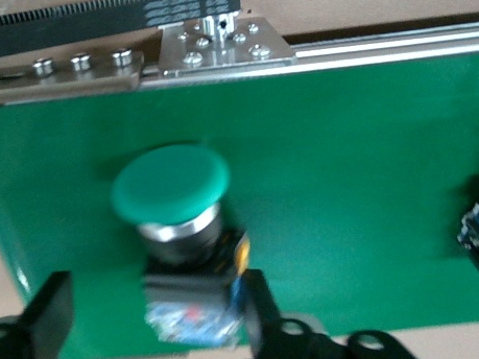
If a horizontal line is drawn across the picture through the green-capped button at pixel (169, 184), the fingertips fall below it.
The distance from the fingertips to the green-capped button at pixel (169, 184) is 4.7 cm.
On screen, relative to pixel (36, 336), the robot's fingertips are higher.
